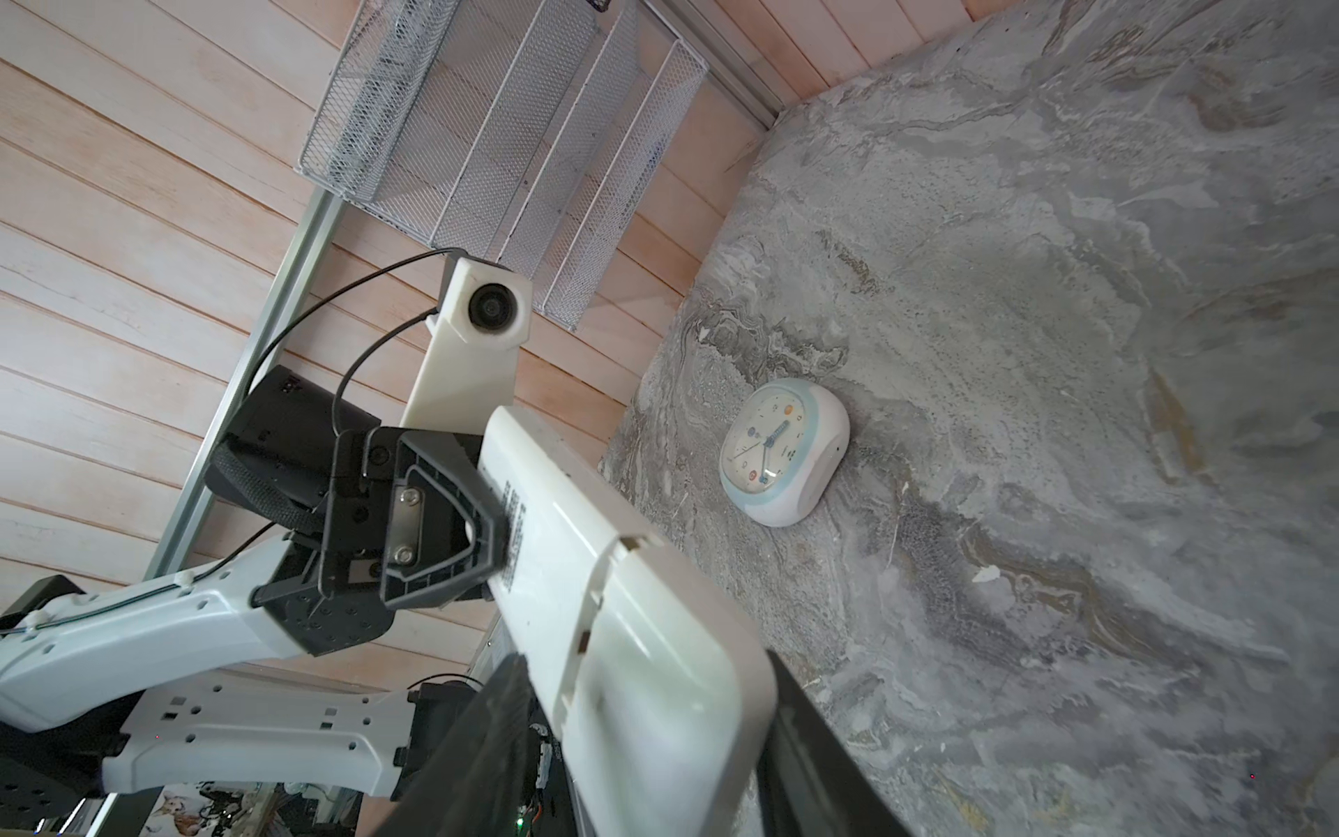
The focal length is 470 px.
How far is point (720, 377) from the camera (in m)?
0.50
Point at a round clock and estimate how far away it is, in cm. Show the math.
Location: (788, 437)
Endpoints: (747, 514), (817, 385)
Apparent span = sqrt((817 - 747)^2 + (514 - 385)^2) = 147 px
Physical span: about 10.0 cm
Distance from the camera = focal length * physical span / apparent span = 470 * 10.0 / 147 = 32.0 cm
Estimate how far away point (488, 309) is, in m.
0.21
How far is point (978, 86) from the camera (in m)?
0.36
